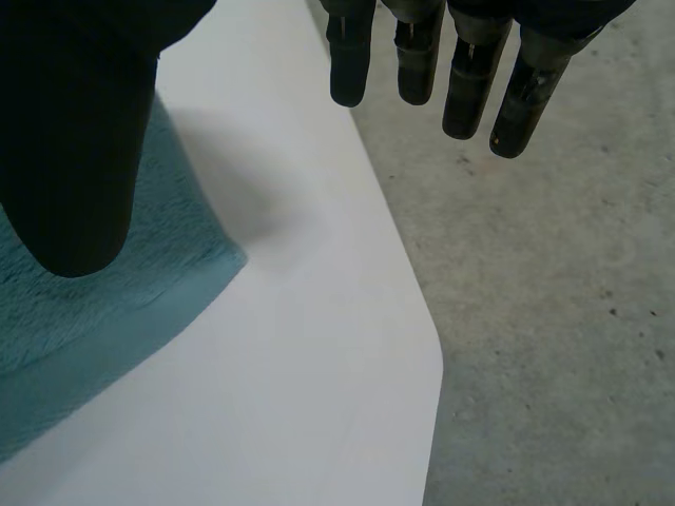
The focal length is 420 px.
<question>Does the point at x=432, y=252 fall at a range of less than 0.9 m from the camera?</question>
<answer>yes</answer>
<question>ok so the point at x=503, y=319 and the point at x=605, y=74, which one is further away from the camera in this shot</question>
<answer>the point at x=503, y=319</answer>
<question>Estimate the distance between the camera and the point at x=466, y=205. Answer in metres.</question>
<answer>approx. 0.507 m</answer>
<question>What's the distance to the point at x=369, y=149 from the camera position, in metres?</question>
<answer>approx. 0.525 m</answer>
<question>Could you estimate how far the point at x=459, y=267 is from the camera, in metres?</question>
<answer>approx. 0.533 m</answer>
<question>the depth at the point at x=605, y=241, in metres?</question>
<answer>approx. 0.469 m</answer>
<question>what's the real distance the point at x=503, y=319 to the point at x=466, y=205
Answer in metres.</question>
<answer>approx. 0.159 m</answer>
